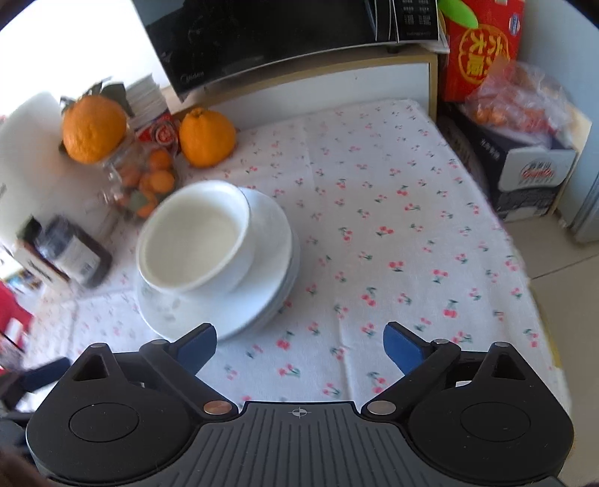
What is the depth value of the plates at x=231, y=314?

23.1 cm

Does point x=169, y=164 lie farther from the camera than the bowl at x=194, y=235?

Yes

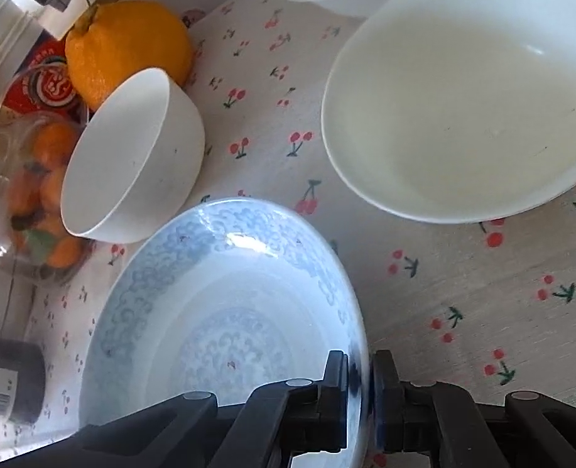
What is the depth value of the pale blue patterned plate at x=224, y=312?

19.8 cm

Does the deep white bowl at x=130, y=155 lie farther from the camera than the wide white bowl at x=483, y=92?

Yes

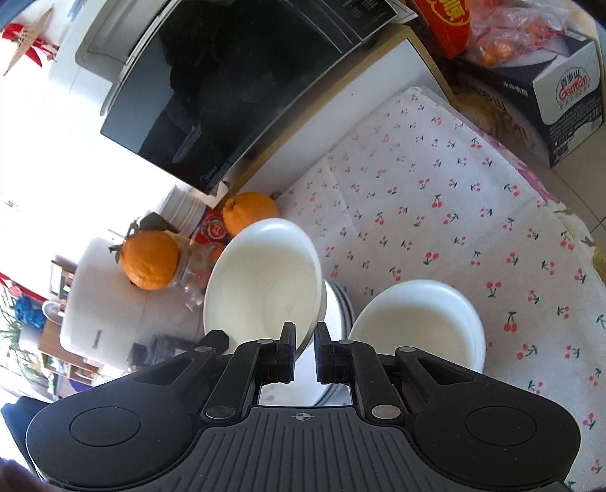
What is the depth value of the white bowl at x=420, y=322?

23.1 cm

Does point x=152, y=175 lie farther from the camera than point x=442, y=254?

Yes

